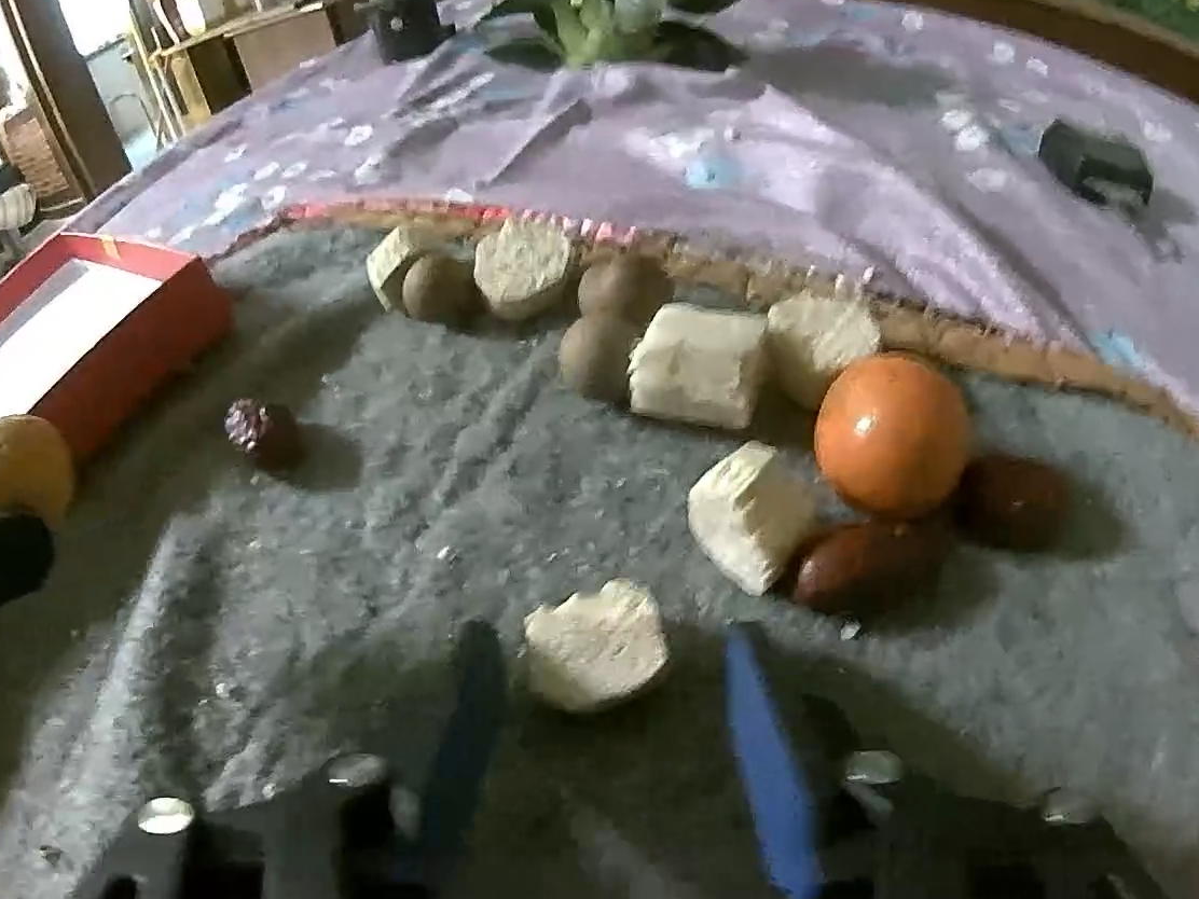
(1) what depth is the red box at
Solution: Approximately 18.6 cm.
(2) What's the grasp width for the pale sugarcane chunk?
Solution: Approximately 2.6 cm.
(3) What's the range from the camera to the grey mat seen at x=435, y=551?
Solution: Approximately 14.9 cm.
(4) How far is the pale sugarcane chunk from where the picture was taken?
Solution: Approximately 11.4 cm.
